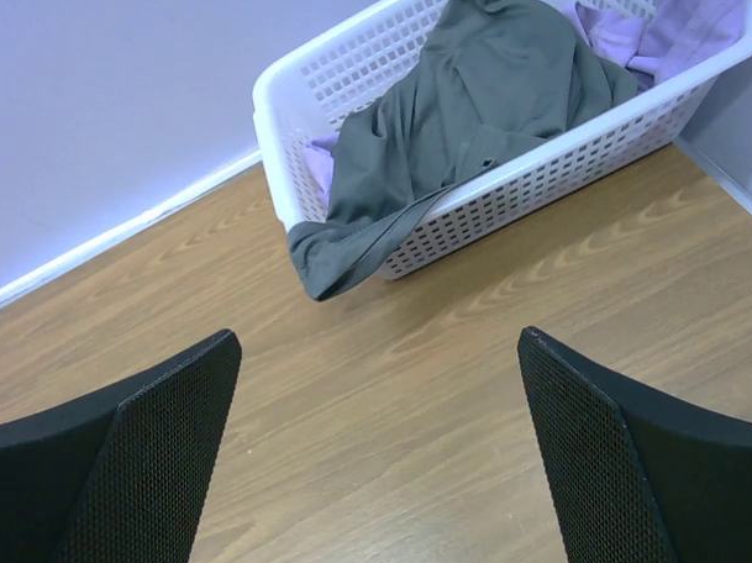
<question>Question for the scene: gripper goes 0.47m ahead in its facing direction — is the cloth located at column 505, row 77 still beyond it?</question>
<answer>no</answer>
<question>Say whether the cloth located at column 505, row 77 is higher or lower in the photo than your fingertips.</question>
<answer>higher</answer>
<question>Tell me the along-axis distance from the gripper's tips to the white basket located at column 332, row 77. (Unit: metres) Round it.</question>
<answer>about 0.38m</answer>
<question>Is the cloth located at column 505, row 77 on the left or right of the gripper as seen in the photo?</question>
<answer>right</answer>
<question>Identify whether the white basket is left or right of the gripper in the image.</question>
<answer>left</answer>
